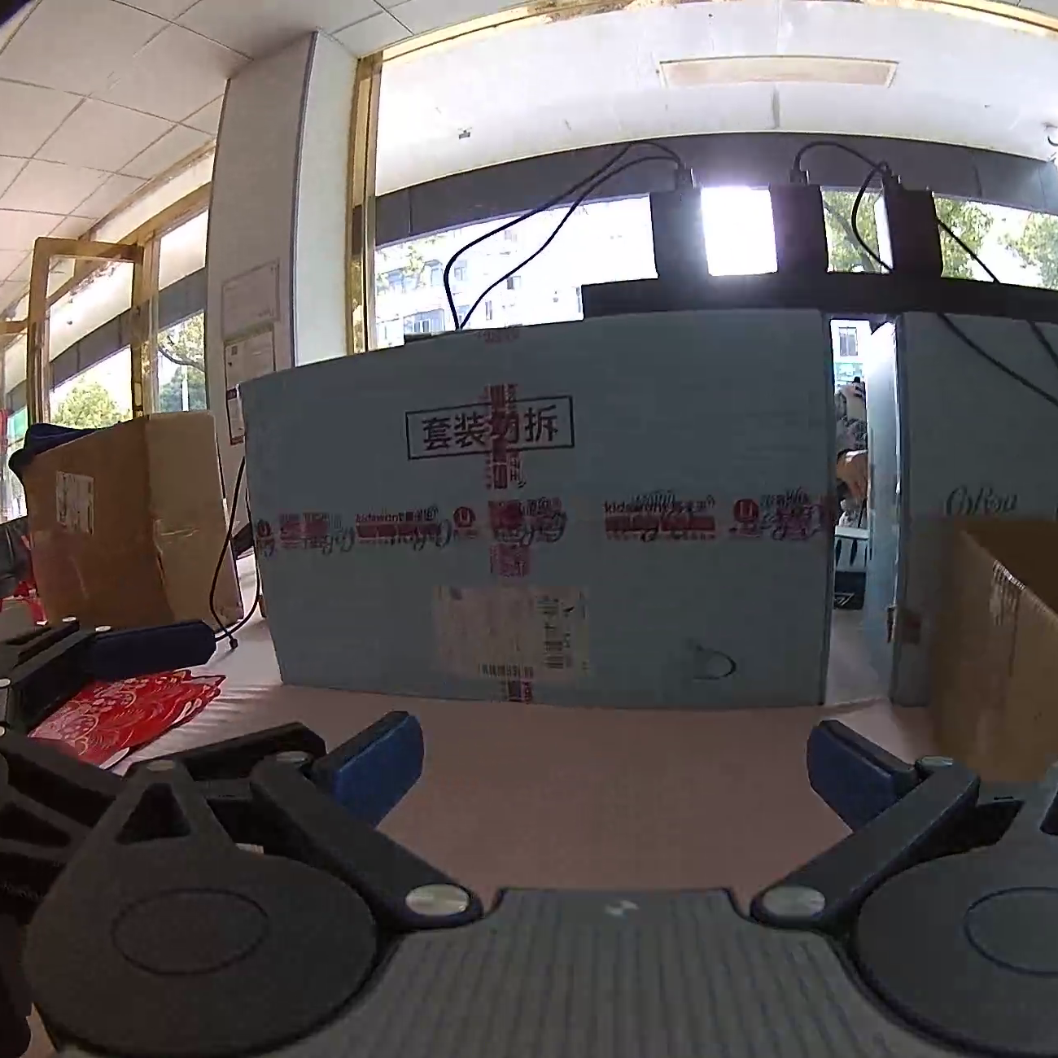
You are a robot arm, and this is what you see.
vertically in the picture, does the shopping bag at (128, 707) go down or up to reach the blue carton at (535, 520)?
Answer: up
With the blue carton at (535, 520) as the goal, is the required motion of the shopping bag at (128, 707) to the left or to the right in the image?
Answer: right
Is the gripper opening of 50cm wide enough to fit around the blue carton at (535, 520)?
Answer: yes
